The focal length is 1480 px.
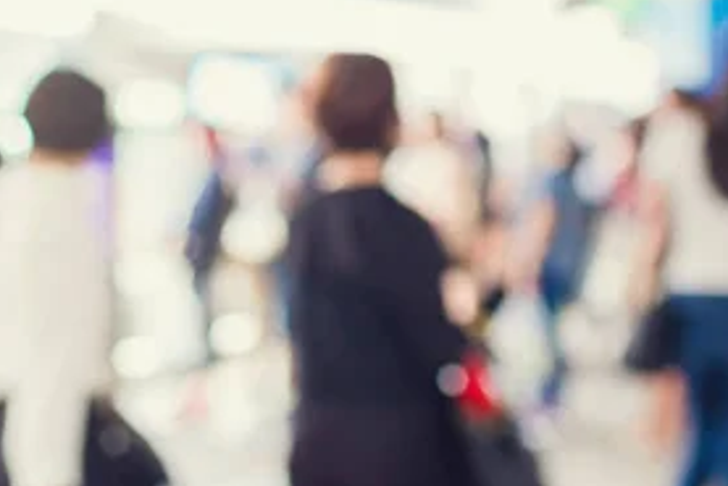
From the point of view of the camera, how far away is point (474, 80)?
45.8 feet

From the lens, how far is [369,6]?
463 inches

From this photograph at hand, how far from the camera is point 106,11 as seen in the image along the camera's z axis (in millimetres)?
9614

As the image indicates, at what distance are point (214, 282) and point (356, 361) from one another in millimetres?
6239

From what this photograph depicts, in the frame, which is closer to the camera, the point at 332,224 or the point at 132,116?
the point at 332,224

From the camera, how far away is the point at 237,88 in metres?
11.5

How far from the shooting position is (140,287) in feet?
28.0

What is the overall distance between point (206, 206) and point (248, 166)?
218cm

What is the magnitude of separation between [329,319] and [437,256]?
23cm

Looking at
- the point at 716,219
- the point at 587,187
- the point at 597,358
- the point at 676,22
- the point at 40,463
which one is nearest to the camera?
the point at 40,463

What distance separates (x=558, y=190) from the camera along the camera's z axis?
768 centimetres

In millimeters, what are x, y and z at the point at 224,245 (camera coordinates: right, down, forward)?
(-722, 14, 7621)

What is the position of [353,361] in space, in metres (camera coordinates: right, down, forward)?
(-0.02, 0.21, 2.69)

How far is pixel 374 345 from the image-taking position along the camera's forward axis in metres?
2.69

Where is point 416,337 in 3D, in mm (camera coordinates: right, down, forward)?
(94, 171, 2679)

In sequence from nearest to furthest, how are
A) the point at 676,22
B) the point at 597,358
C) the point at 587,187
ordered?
the point at 587,187 → the point at 597,358 → the point at 676,22

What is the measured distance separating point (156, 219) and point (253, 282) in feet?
2.18

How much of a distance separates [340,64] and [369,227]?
33 centimetres

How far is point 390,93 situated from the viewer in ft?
9.23

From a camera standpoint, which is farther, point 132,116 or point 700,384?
point 132,116

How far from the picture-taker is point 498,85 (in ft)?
46.4

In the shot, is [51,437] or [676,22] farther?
[676,22]

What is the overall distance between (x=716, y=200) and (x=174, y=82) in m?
6.11
